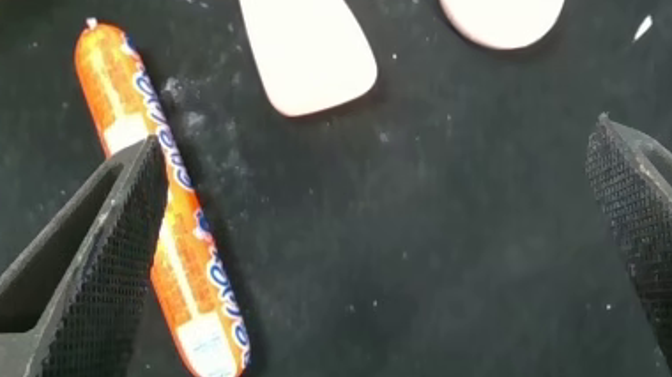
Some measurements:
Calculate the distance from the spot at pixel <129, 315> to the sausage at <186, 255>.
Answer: 0.142 m
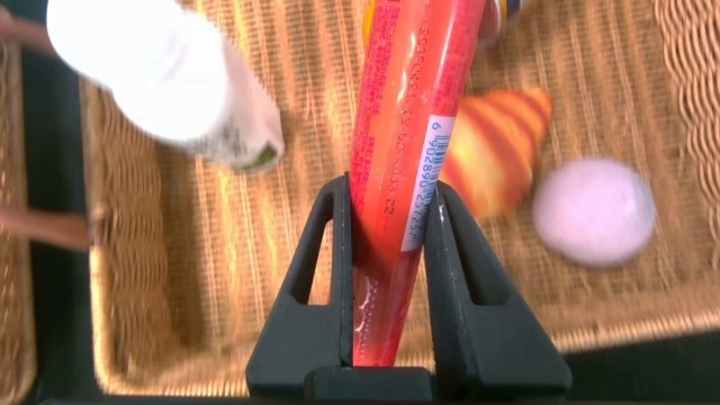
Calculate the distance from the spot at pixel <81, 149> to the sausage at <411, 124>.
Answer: 0.290 m
